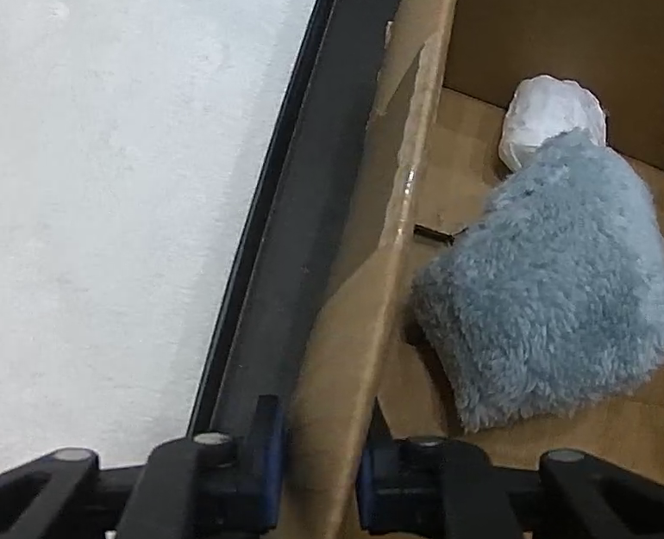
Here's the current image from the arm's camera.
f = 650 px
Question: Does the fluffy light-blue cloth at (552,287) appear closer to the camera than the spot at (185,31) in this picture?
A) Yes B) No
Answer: A) Yes

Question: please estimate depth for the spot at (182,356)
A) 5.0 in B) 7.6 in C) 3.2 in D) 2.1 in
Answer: B) 7.6 in

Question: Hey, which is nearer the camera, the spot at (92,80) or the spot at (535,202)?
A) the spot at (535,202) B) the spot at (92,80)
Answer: A) the spot at (535,202)

